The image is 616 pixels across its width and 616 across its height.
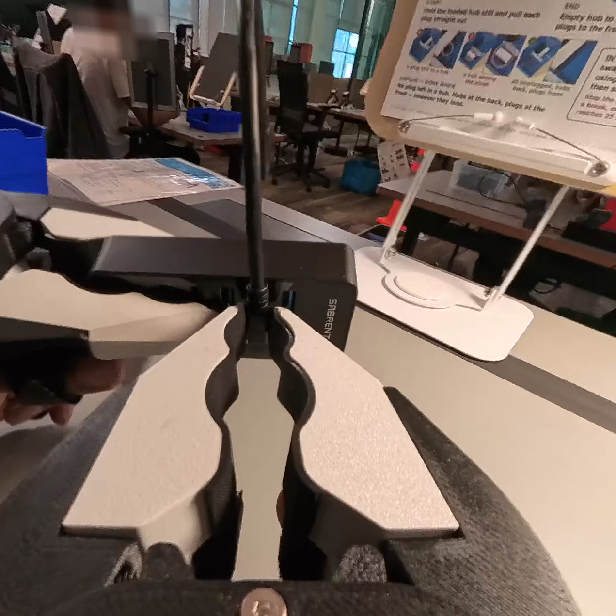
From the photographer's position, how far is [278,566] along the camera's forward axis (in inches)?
7.23

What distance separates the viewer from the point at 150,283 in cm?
15.1

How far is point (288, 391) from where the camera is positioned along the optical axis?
0.348 feet

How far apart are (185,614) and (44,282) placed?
0.138m

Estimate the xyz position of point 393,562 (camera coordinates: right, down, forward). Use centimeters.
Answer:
(1.3, 4.0, 6.0)

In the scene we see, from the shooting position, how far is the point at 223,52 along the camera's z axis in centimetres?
277.5

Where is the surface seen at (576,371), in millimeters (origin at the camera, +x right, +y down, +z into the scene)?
(249, 64, 401)

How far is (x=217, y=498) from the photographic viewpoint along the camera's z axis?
0.067 metres

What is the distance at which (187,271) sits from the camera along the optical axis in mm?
148

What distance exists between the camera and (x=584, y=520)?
9.88 inches

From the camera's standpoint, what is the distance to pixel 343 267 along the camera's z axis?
15.7 centimetres

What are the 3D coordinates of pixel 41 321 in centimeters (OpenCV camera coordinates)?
(-9.6, 0.5, 12.8)

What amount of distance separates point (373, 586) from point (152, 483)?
40 mm

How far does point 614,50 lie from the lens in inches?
15.00
